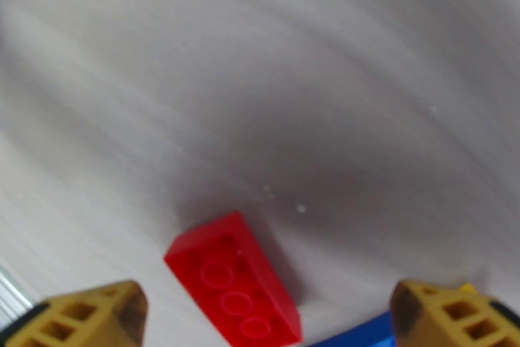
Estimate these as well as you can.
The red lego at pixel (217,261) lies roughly 2.9 centimetres from the fingertips.
